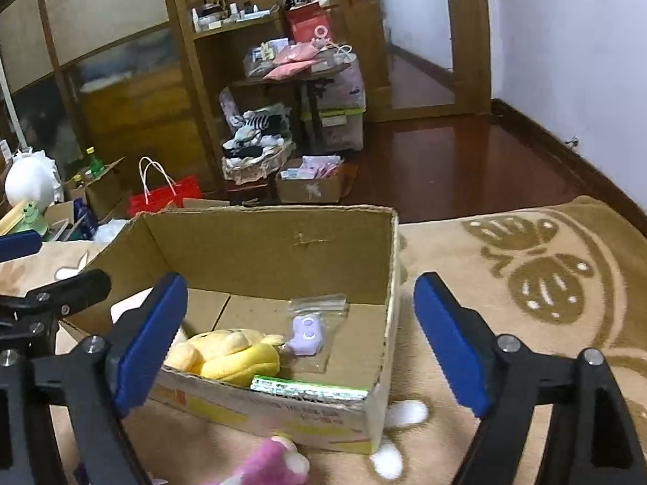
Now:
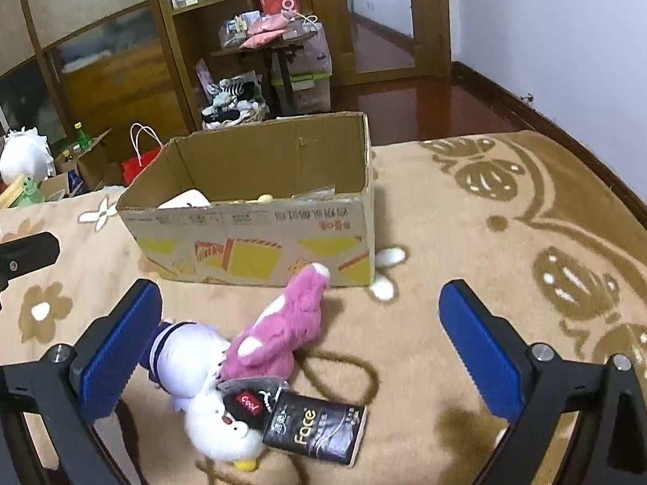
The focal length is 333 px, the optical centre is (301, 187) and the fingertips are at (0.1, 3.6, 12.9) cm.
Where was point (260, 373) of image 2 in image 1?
out of view
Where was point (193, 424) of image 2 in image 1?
out of view
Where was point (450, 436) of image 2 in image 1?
out of view
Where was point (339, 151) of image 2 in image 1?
[357, 255]
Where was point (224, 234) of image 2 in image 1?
[173, 385]
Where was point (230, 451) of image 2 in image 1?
out of view
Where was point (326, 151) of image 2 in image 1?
[339, 253]
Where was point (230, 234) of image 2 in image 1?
[180, 388]
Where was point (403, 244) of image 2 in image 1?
[427, 394]
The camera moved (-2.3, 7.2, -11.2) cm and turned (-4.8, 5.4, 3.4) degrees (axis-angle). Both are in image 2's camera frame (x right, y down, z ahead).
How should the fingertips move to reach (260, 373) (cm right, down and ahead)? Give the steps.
Same point in image 1: out of view, so can't triangulate
Depth ≈ 20.8 cm
Right of the camera ≈ -2.8 cm
Down from the camera ≈ 13.2 cm
From the fingertips = (right, down, depth) − fingertips = (-2.8, 13.2, 20.8) − (0.1, 3.6, 12.9) = (-2.9, 9.6, 7.9) cm
Is that point where the fingertips would close? no
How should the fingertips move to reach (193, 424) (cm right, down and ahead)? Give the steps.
Same point in image 1: out of view, so can't triangulate
Depth ≈ 18.3 cm
Right of the camera ≈ -7.6 cm
Down from the camera ≈ 16.9 cm
From the fingertips = (right, down, depth) − fingertips = (-7.6, 16.9, 18.3) − (0.1, 3.6, 12.9) = (-7.7, 13.3, 5.4) cm
Is that point where the fingertips would close? no
